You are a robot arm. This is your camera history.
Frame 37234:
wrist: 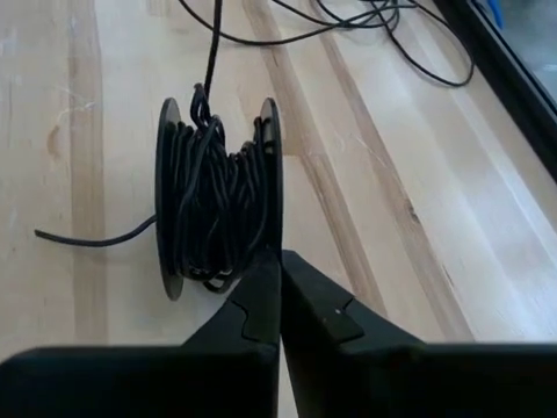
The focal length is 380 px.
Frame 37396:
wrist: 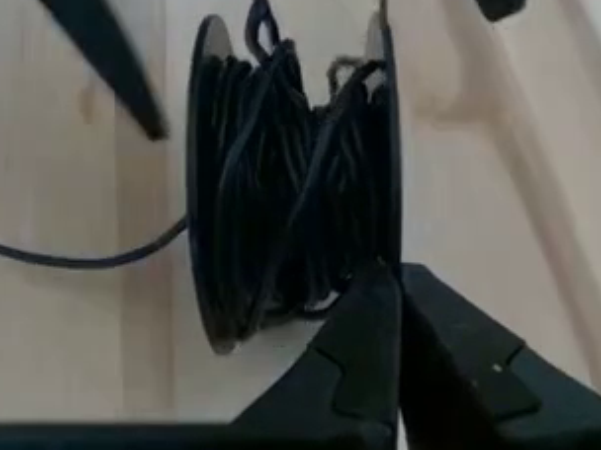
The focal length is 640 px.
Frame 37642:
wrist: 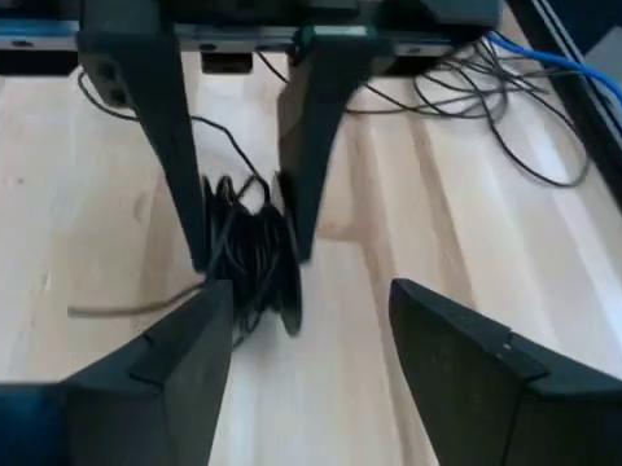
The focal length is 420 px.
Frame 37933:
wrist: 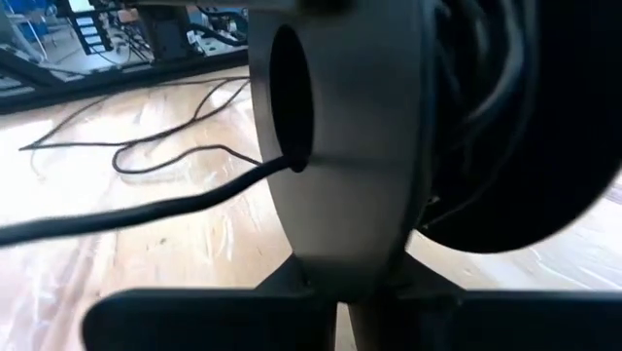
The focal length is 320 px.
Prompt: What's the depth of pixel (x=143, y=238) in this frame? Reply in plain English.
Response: By my estimate, pixel (x=143, y=238) is 14.6 centimetres from the camera.

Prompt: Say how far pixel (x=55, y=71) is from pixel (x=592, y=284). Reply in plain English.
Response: Going straight from pixel (x=55, y=71) to pixel (x=592, y=284) covers 48.1 centimetres.

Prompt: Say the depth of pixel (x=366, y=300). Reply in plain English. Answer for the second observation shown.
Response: Pixel (x=366, y=300) appears at a camera distance of 8.8 centimetres.

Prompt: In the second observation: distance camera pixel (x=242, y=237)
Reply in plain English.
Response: Pixel (x=242, y=237) appears at a camera distance of 11.9 centimetres.

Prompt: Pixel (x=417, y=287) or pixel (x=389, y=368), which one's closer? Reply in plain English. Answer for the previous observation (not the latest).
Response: Of pixel (x=417, y=287) and pixel (x=389, y=368), the one nearer the lens is pixel (x=417, y=287).

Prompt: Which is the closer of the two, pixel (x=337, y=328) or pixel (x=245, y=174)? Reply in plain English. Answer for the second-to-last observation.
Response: From the camera's viewpoint, the closer of pixel (x=337, y=328) and pixel (x=245, y=174) is pixel (x=337, y=328).

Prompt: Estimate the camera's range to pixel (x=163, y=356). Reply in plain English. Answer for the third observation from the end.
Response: The depth at pixel (x=163, y=356) is 14.8 centimetres.

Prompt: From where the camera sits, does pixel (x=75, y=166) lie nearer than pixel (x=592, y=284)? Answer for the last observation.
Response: No

